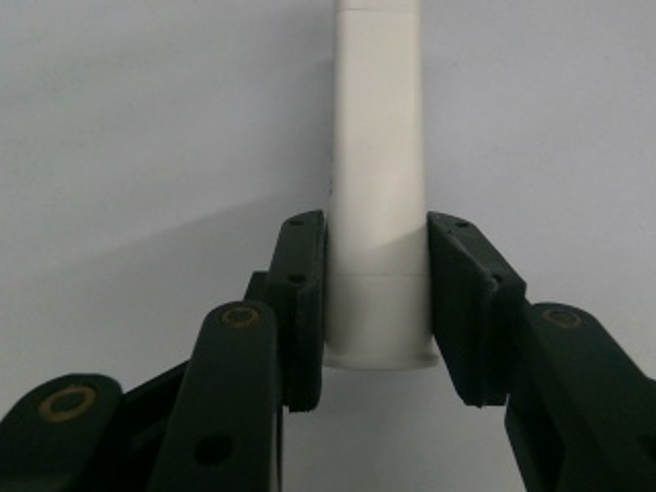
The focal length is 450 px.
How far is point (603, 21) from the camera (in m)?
0.14
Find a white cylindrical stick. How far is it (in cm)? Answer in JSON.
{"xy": [376, 124], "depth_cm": 10.0}
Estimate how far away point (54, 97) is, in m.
0.12
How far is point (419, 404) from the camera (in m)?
0.13
